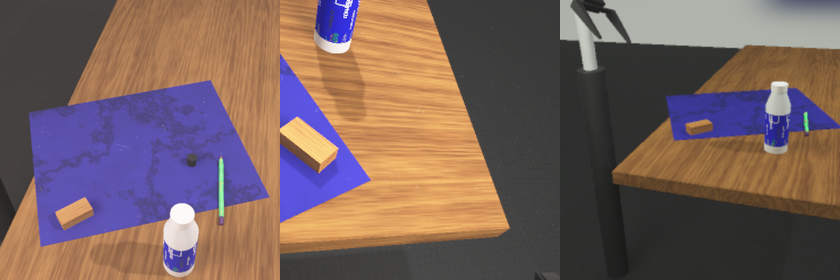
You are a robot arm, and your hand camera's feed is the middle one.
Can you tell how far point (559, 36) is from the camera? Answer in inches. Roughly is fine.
roughly 106 in

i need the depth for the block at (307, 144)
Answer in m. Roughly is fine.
roughly 0.32 m

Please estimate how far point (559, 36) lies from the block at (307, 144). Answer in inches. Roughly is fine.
roughly 108 in

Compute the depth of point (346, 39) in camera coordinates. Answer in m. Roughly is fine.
roughly 0.44 m

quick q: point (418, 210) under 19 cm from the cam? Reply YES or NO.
NO

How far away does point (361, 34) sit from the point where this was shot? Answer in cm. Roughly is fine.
roughly 49 cm

